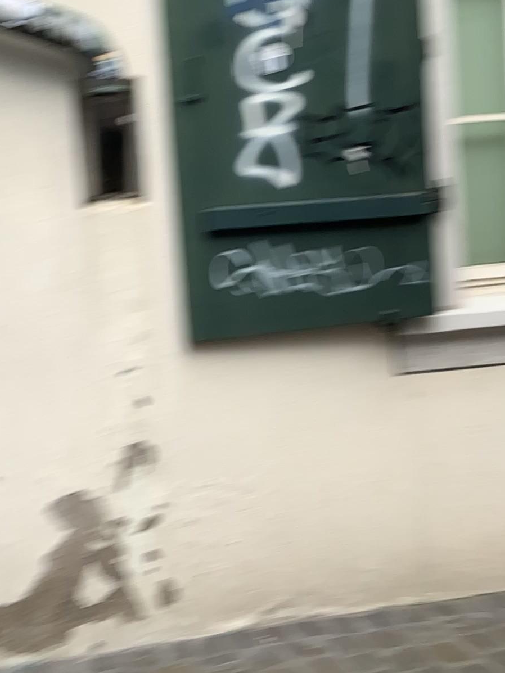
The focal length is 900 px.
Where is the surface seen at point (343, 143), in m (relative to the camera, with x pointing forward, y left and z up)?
(2.53, -0.26, 0.54)

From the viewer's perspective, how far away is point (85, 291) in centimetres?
249

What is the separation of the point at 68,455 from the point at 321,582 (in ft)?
2.81

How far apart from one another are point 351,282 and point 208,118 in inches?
24.4

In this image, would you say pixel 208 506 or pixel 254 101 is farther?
pixel 208 506

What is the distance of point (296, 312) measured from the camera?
258cm

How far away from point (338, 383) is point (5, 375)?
3.16 ft

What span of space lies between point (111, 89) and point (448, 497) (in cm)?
158

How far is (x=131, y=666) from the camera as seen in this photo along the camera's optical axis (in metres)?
2.52

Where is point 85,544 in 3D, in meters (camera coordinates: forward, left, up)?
(2.57, 0.47, -0.58)

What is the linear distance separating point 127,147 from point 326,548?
132 cm

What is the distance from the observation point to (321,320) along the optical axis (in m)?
2.60

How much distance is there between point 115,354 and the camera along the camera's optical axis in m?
2.53

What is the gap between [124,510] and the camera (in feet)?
8.49

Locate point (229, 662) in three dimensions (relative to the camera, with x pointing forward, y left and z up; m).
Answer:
(2.52, 0.07, -0.88)

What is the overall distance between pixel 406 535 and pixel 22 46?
5.96 feet

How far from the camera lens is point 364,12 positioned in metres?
2.49

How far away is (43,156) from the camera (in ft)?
7.92

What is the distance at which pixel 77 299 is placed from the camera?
249 centimetres
